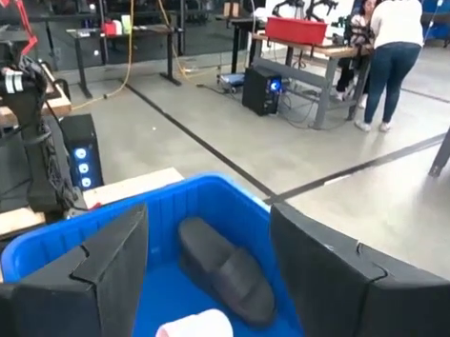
Can you see a red crate?
=> Yes.
Give the pixel coordinates of a workbench. Write 'None' for anything that's not in the picture.
=> [332, 75]
Find a person and give the pixel. Write 'None' for anything that's not in the picture.
=> [388, 47]
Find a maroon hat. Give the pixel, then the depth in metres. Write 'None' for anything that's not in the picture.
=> None
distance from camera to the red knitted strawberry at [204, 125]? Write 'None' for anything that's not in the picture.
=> None
